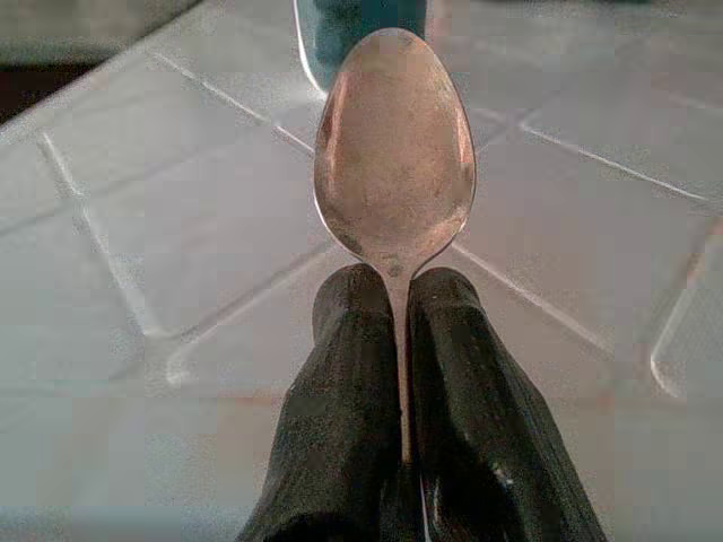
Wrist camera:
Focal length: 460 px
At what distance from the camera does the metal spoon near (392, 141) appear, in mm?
around 120 millimeters

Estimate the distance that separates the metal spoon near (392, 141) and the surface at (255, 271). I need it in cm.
around 6.6 centimeters

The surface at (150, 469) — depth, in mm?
around 104 millimeters

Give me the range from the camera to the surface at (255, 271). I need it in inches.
around 6.1 inches

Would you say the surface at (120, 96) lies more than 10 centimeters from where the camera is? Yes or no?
yes

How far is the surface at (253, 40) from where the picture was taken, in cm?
around 38.3 centimeters

